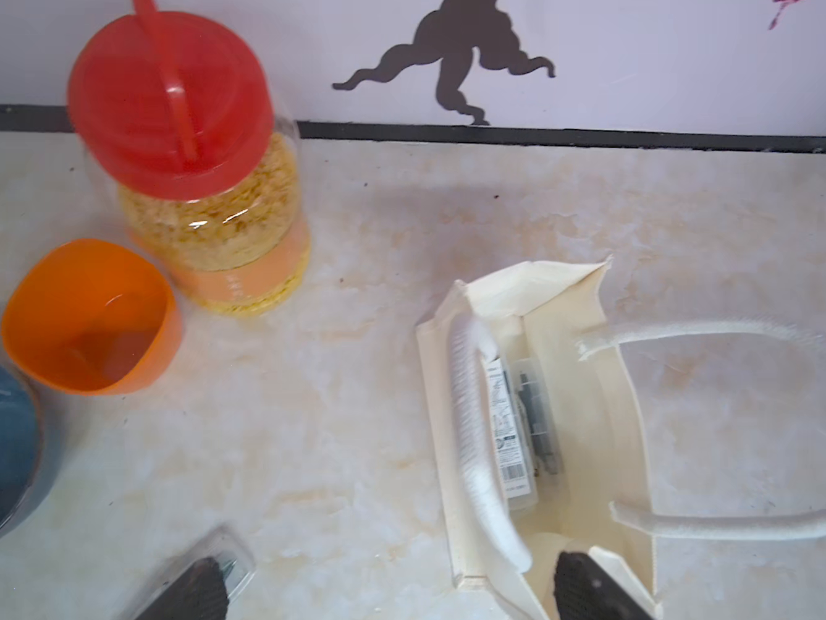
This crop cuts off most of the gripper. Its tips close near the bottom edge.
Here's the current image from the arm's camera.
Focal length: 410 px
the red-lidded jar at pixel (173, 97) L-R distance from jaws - left by 9.8 centimetres
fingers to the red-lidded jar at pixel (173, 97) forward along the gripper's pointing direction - 15.9 centimetres
